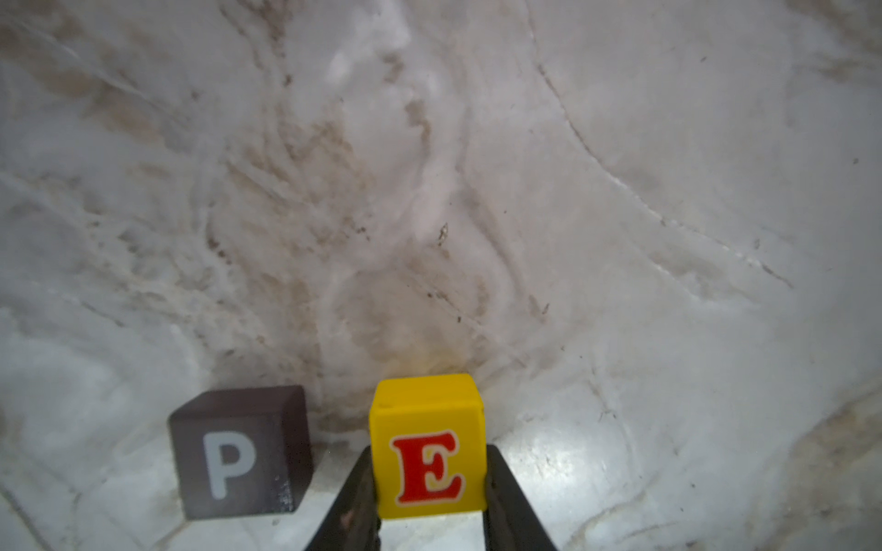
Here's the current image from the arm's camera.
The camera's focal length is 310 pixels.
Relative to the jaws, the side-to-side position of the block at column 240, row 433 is 5.1 cm left.
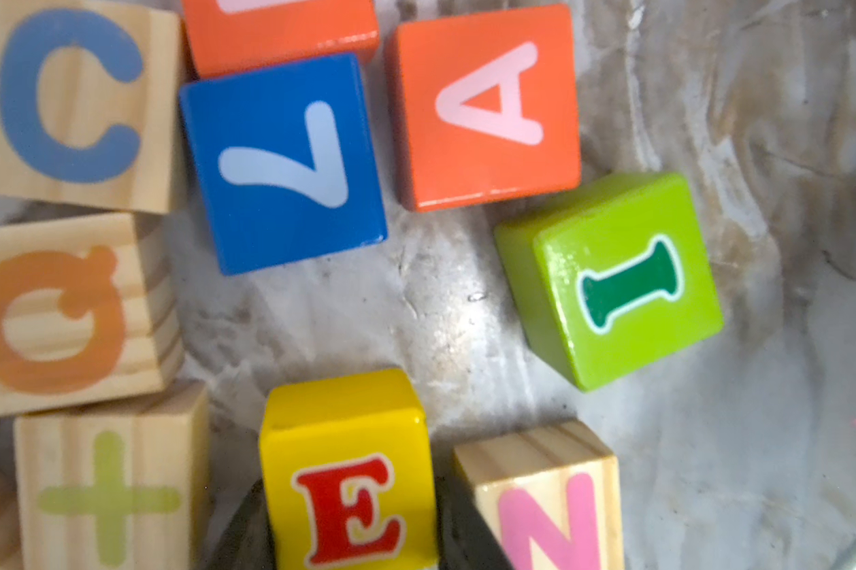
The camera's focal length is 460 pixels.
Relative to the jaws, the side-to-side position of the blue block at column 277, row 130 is 1.4 cm left.
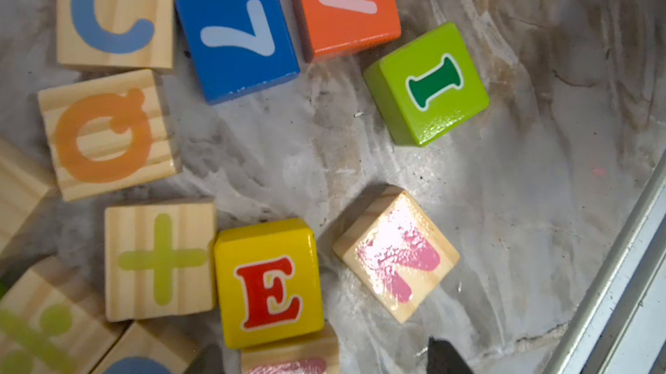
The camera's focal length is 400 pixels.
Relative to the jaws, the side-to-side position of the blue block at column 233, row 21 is 2.9 cm left.
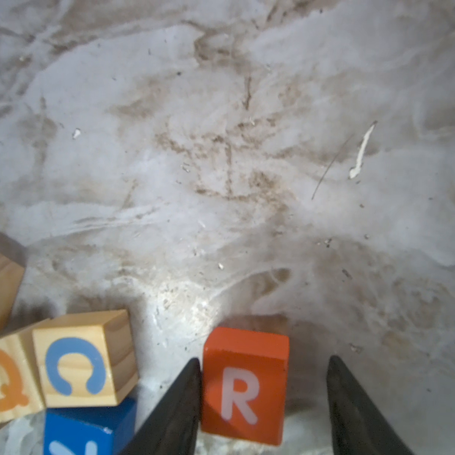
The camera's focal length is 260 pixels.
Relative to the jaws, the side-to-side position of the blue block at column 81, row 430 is 6.9 cm left.
